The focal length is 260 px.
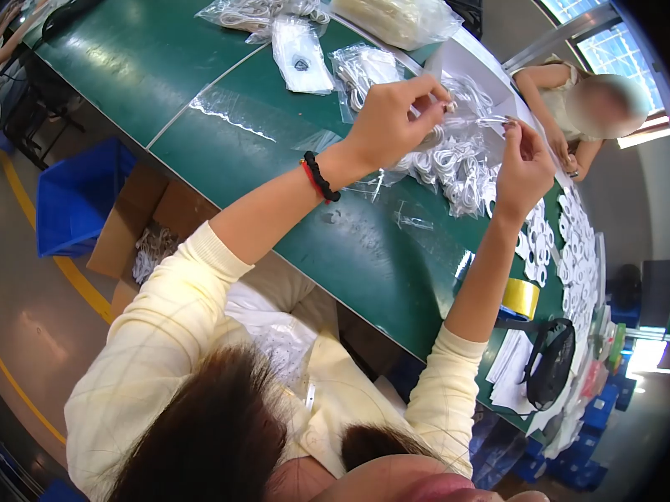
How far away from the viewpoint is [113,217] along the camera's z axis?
588 millimetres

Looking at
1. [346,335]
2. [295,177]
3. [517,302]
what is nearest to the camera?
[295,177]

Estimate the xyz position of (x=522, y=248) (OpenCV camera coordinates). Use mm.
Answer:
(434, -10, 476)

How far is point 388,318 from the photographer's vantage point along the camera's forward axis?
0.37 metres

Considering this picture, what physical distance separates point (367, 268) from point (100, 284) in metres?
1.19

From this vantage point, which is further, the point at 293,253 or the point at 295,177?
the point at 293,253

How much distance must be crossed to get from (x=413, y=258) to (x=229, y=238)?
0.875ft

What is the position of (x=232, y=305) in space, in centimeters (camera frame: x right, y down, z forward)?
(-19.2, 10.4, 45.0)

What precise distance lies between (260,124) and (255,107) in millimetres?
32

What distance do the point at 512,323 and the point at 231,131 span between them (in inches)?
24.95

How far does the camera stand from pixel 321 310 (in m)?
0.56

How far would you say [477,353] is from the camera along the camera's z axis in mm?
313

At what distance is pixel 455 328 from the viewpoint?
0.33 m

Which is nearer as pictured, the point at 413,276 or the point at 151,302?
the point at 151,302

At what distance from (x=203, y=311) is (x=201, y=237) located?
84 millimetres

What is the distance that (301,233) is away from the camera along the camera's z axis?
0.33 metres

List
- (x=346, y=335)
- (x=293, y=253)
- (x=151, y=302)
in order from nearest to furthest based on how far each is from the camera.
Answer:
(x=151, y=302) → (x=293, y=253) → (x=346, y=335)

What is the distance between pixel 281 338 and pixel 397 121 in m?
0.40

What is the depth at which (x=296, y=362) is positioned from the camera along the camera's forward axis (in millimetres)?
424

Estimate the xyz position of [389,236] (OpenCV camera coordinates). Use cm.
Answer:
(8.0, -2.1, 37.0)

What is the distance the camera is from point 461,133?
38.0 centimetres

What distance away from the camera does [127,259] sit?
2.414ft
